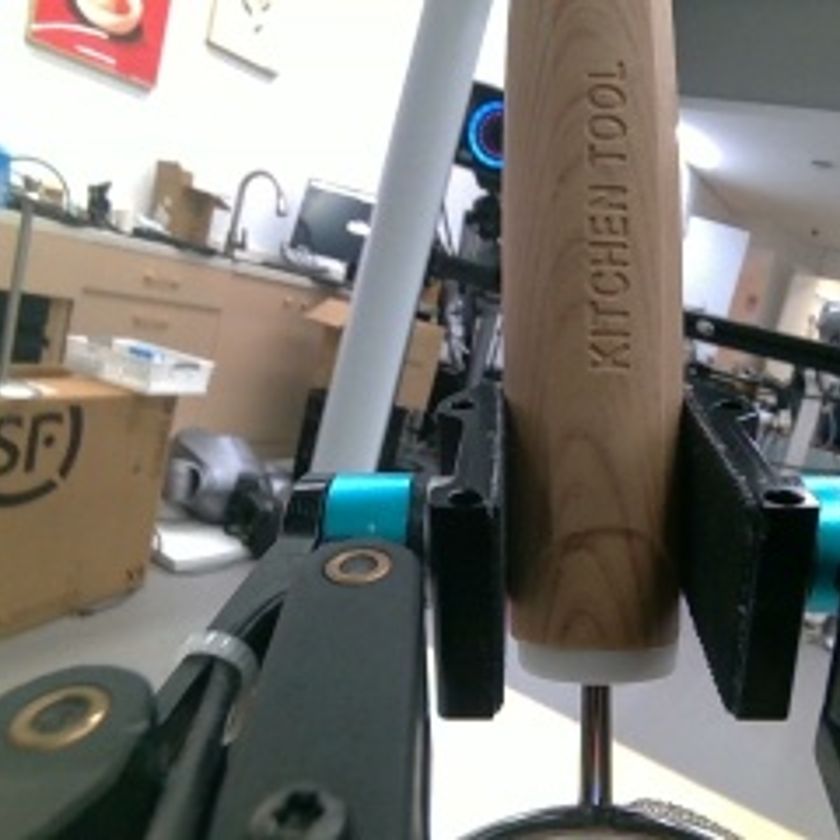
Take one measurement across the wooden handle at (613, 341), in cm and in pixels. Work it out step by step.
True span ~ 2.0 cm
Edge pixels: (505, 341), (680, 341)
Apparent span = 680 - 505 = 175 px
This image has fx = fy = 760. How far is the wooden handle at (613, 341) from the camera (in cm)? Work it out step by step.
Distance from the camera = focal length * true span / apparent span = 760 * 2.0 / 175 = 8.7 cm
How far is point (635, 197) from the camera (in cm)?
8.6
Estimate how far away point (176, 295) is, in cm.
271.7
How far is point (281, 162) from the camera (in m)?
3.632
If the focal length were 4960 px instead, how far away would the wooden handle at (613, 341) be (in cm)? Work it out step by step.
Distance from the camera = focal length * true span / apparent span = 4960 * 2.0 / 175 = 56.7 cm
